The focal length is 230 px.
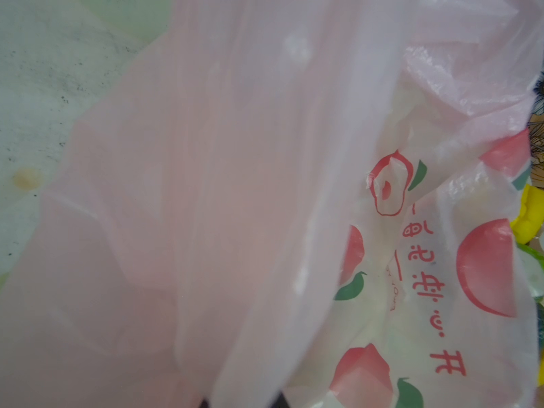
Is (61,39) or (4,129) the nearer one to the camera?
(4,129)

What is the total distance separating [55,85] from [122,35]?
57 millimetres

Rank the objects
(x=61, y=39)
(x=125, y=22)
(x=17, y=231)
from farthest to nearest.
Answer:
(x=125, y=22) > (x=61, y=39) > (x=17, y=231)

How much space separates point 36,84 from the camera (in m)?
0.116

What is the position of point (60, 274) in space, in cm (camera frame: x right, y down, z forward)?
(-11.1, 3.4, 10.9)

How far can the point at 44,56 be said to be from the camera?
0.120m

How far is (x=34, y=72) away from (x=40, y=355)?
14.5cm

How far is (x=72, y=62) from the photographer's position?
128 mm

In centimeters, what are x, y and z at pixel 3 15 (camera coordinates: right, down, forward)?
(-15.6, -10.3, 11.3)

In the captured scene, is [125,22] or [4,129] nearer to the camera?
[4,129]

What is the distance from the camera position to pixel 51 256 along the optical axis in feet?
0.354

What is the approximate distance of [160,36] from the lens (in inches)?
6.29

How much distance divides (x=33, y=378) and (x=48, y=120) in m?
0.126

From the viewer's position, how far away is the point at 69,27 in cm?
13.0

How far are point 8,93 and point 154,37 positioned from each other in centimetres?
9.7

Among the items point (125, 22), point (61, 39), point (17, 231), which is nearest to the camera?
point (17, 231)

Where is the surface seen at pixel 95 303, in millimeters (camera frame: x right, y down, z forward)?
(-96, 50, 115)

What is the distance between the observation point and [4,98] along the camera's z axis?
108 millimetres

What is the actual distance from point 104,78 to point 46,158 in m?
0.060

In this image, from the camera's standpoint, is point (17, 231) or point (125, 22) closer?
point (17, 231)

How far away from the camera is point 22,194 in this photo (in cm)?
10.6

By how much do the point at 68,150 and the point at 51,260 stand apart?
5.8 cm

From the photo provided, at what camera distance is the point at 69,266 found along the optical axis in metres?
0.111
